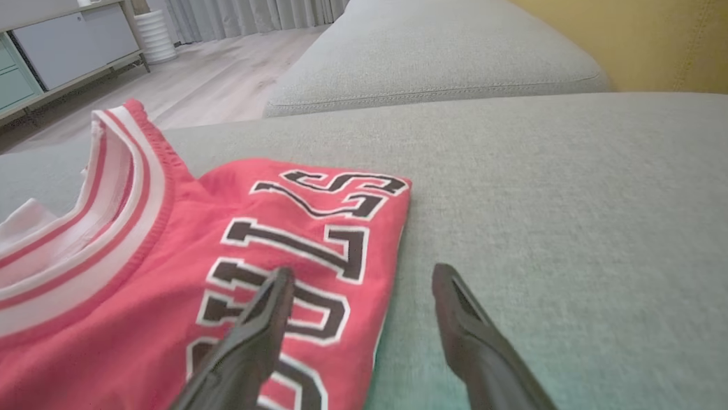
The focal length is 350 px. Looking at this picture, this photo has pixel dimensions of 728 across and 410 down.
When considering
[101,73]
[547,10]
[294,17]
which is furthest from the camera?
[294,17]

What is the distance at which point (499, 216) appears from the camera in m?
0.19

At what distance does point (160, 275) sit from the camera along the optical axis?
5.10 inches

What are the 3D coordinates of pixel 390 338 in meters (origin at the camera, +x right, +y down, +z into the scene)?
(0.011, 0.055, 0.137)

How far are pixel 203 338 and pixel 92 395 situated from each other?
0.05 meters

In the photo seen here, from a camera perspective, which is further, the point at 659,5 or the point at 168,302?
the point at 659,5

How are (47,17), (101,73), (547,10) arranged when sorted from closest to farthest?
(547,10)
(47,17)
(101,73)

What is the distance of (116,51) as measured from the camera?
243.8cm

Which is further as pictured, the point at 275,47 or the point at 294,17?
the point at 294,17

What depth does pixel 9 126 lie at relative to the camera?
196.8 cm

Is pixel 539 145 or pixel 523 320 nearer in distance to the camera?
pixel 523 320

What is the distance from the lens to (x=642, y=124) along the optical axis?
0.897 feet

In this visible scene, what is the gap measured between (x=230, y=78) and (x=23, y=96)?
107.9 cm

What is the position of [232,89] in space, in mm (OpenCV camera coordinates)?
(-731, -636, 1984)

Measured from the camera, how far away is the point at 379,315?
0.420 ft

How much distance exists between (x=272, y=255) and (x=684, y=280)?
7.00 inches

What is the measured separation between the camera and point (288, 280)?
101 millimetres

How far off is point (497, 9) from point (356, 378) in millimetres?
919

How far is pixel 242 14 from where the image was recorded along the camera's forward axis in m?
3.47

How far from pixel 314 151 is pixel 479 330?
22.4 cm

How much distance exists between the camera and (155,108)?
1.90 meters

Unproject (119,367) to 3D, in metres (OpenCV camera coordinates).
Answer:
(-0.089, 0.058, 0.115)

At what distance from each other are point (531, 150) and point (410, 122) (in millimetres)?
108
